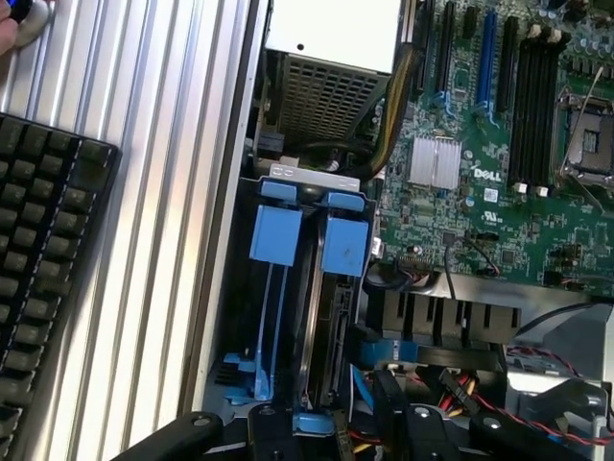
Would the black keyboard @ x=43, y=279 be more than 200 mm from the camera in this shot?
Yes.
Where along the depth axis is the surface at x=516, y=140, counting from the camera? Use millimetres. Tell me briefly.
Estimated at 338 mm.
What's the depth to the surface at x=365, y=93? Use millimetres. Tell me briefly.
About 201 mm.
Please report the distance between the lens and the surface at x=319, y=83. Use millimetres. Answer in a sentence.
The surface at x=319, y=83 sits about 197 mm away.
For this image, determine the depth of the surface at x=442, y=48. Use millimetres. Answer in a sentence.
It's roughly 339 mm from the lens.
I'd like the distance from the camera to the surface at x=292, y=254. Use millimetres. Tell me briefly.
About 178 mm.
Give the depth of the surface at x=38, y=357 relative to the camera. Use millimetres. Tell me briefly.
281 mm from the camera.
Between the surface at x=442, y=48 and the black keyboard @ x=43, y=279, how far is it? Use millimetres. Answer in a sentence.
That's roughly 385 mm.
